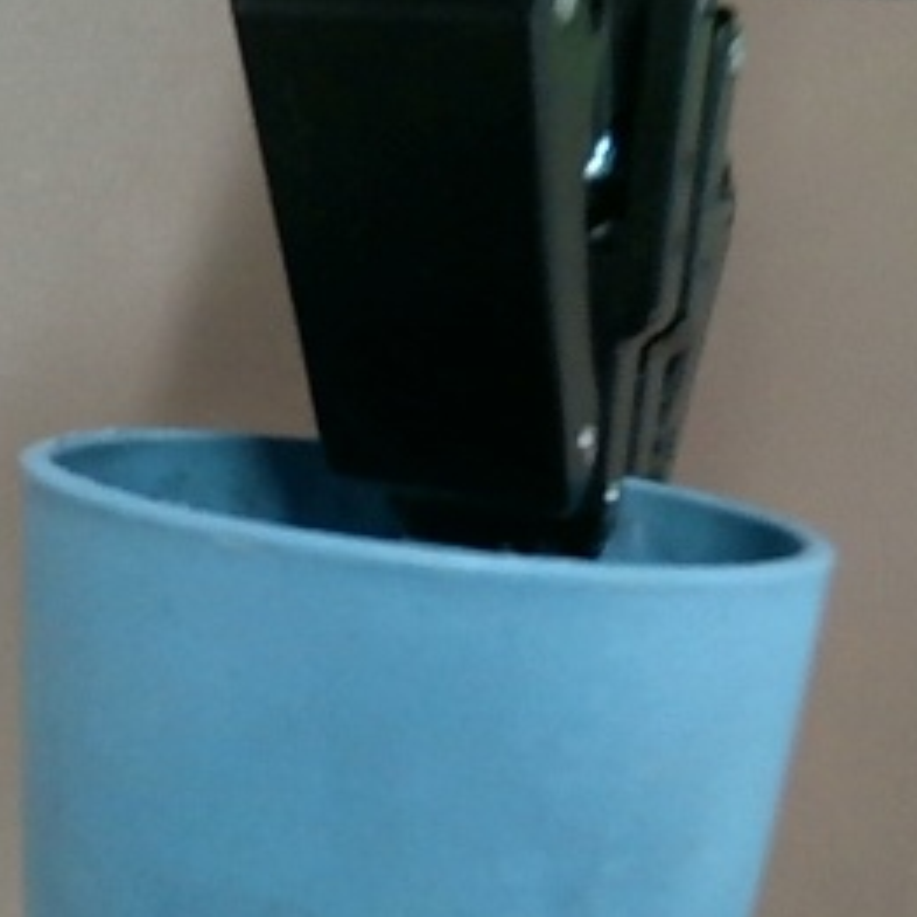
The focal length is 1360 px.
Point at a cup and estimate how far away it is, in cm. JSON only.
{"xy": [404, 820], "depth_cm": 11.5}
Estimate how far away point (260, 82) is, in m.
0.15
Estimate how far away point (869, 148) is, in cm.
53.6
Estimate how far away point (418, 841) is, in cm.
11.6
